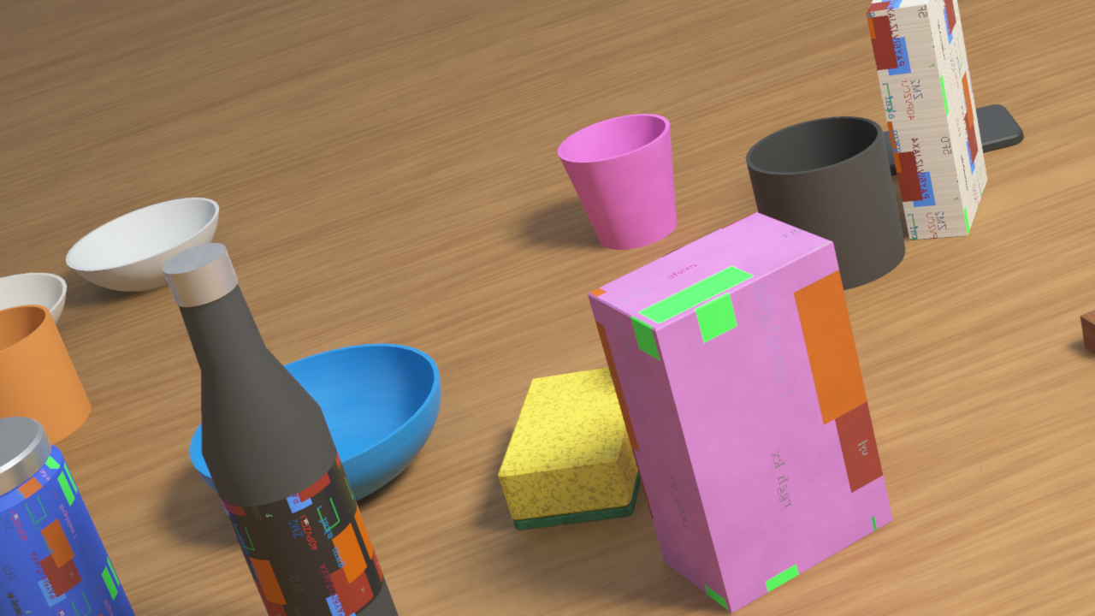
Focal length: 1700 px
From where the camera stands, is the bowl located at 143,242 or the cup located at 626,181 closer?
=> the cup
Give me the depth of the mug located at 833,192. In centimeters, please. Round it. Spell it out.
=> one hundred five centimetres
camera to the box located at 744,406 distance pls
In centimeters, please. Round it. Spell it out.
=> seventy-eight centimetres
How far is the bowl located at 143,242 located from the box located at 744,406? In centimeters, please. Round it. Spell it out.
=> eighty-four centimetres
